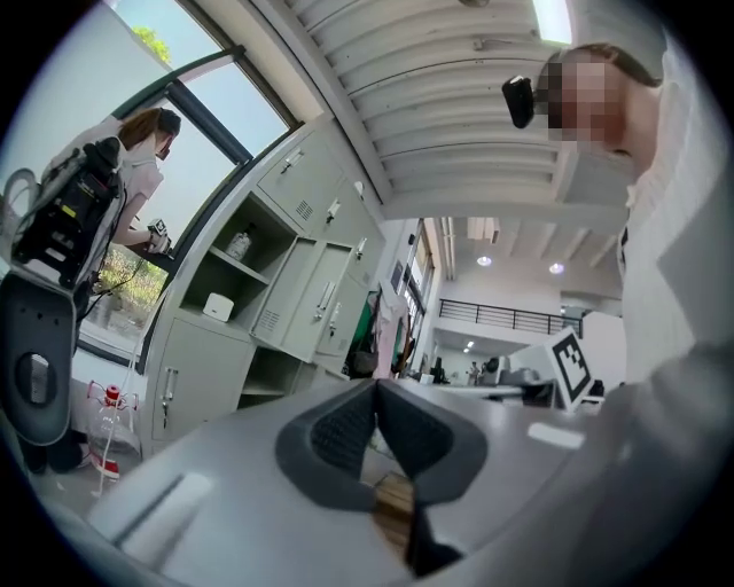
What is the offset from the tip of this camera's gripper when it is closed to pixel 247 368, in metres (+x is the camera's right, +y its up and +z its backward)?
(-0.428, -0.205, -0.392)

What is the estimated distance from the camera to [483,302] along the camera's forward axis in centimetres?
283.4

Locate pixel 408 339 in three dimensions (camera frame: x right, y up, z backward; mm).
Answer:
(474, -541, -1977)

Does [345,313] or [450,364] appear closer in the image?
[345,313]

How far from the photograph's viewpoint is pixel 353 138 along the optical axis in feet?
3.915

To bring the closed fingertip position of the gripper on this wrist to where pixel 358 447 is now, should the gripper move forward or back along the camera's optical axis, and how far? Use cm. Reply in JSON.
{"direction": "back", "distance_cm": 3.0}

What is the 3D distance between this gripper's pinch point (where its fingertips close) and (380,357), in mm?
1608

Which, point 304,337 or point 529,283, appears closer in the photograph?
point 304,337

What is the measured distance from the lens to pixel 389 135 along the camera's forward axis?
118.6cm

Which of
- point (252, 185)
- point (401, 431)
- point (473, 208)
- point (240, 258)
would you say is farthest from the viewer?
point (473, 208)

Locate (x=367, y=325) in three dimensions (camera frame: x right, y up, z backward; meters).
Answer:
(-0.010, -0.306, -1.690)

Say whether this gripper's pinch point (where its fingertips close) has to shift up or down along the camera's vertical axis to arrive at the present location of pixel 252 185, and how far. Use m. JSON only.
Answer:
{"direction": "up", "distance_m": 0.393}

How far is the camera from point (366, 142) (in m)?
1.280

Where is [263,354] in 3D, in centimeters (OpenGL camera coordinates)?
(-59.5, -34.4, -86.3)

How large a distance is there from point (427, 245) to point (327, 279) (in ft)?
10.359

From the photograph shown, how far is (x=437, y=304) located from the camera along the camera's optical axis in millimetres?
3145

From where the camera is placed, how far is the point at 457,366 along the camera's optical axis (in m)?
2.970

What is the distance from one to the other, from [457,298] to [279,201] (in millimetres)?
3238

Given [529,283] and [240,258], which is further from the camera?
[529,283]

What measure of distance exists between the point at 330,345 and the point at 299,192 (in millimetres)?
721

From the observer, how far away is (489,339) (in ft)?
8.654

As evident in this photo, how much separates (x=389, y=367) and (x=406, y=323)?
53.4cm

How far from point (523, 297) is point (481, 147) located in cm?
259.6

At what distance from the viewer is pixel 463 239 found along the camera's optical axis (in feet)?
10.983

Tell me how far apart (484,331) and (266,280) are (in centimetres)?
328.0

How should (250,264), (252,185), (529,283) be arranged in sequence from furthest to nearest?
(529,283)
(250,264)
(252,185)

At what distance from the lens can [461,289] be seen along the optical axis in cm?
307.6
